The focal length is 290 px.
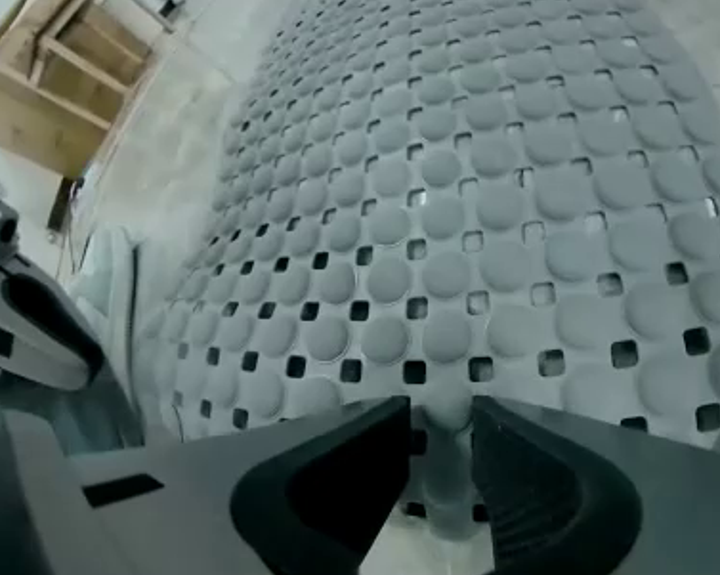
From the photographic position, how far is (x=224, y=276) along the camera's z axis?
0.724 ft

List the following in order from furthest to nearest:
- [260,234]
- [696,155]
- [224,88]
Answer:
[224,88], [260,234], [696,155]

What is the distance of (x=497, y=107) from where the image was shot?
0.124 metres

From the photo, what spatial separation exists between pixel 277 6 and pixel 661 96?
49.5 centimetres

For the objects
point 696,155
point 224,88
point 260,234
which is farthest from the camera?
point 224,88

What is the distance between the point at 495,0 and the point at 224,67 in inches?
15.01

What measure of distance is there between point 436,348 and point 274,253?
122mm

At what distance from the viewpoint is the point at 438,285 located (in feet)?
0.431

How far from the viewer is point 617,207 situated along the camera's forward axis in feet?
0.287

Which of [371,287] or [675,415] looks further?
[371,287]

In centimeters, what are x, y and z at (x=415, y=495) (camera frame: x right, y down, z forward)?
(2.2, 10.7, 13.2)

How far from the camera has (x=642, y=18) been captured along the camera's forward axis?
7.6cm

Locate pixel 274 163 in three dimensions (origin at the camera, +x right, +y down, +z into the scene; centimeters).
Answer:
(-6.8, -9.1, 21.2)

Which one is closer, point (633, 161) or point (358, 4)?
point (633, 161)

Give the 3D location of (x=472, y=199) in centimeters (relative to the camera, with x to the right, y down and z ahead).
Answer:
(5.2, -4.2, 12.6)

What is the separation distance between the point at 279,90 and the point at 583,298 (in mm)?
289

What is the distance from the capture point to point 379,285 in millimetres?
148

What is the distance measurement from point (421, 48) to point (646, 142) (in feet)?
0.522

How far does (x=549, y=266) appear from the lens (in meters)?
0.104

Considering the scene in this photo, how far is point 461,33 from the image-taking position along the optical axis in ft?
0.475

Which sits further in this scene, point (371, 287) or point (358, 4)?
point (358, 4)

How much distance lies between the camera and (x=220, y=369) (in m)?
0.207

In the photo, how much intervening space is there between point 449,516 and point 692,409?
0.119 m
